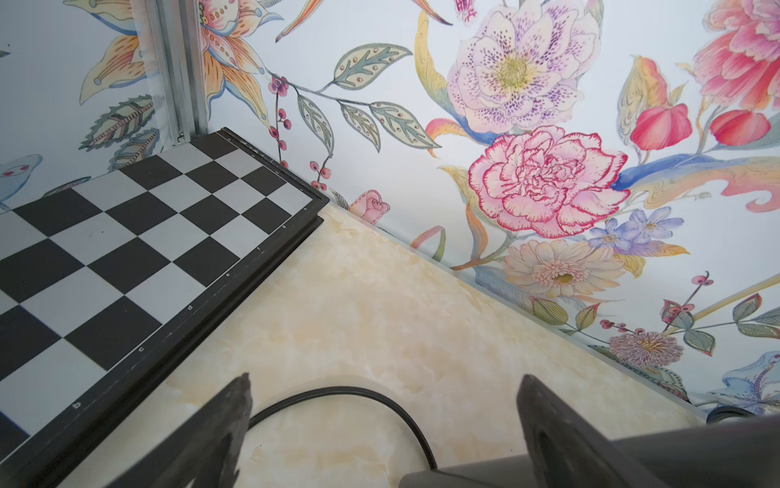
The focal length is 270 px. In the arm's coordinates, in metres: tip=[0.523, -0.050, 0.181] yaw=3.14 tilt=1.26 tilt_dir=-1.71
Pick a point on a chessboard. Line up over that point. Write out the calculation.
Chessboard: pixel (127, 237)
Where the gripper would land: (301, 459)
Error right in the image ~ -0.170 m
Error up in the image ~ 0.124 m
Image right, in the arm's axes = (cos(yaw), sin(yaw)) = (cos(3.14), sin(3.14)) = (-1.000, 0.002)
Image up, in the arm's axes = (-sin(yaw), cos(yaw)) = (-0.002, -1.000)
Move = error right * image right + error up * image up = -0.170 * (-1.000, 0.002) + 0.124 * (-0.002, -1.000) = (0.170, -0.124) m
Goal = tip + move = (0.523, -0.050) + (0.170, -0.124) = (0.693, -0.174) m
Length of the move = sqrt(0.170**2 + (-0.124)**2) = 0.210 m
Lined up to begin with (within 0.02 m)? 0.210 >= 0.02, so no
